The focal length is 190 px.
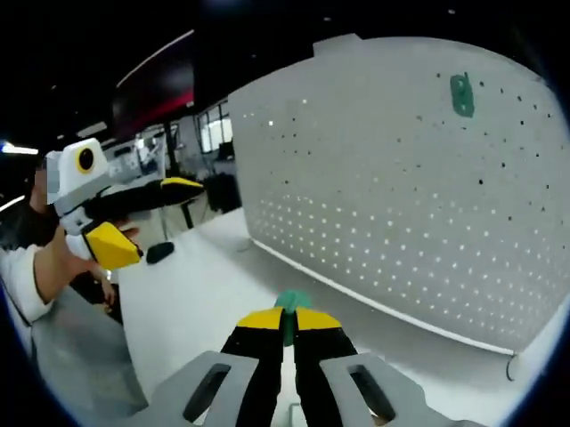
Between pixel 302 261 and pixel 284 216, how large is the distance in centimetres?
9.6

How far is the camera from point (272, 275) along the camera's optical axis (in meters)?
0.373

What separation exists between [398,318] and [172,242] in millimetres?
575

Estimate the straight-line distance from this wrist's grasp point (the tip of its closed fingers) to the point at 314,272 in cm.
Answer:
23.5

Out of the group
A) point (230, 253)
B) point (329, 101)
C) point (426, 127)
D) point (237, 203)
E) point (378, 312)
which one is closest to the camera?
point (426, 127)

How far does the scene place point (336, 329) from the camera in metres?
0.078

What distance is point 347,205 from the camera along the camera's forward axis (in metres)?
0.250

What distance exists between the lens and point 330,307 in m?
0.286

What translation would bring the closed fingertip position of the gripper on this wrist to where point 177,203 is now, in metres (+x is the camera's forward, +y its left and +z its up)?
(0.042, 0.124, 0.073)

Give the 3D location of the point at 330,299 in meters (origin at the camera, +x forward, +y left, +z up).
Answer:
(0.301, -0.074, -0.137)

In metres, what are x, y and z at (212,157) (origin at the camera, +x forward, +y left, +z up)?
(4.380, 1.941, 1.622)

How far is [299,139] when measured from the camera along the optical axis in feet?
0.864

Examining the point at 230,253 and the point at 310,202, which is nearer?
the point at 310,202

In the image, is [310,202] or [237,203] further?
[237,203]

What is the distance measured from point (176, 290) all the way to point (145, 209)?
253mm

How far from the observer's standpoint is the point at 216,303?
0.305 m

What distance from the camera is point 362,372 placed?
0.047m

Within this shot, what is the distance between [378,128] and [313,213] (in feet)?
0.544

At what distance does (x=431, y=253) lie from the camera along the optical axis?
18.0 cm

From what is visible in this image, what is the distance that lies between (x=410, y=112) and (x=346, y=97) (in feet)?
0.263

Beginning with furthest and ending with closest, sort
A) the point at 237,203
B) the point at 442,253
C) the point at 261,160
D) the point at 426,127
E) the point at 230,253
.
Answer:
the point at 237,203 → the point at 230,253 → the point at 261,160 → the point at 442,253 → the point at 426,127

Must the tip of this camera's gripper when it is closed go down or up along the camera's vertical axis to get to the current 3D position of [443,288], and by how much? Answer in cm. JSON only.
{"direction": "down", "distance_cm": 3.5}

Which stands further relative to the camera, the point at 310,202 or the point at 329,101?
the point at 310,202

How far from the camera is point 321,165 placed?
255mm

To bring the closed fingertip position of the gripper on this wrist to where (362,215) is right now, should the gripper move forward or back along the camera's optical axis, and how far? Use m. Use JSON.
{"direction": "forward", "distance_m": 0.111}

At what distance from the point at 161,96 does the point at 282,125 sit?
24.10 inches

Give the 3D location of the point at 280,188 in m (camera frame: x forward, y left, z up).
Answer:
(0.336, 0.013, 0.058)
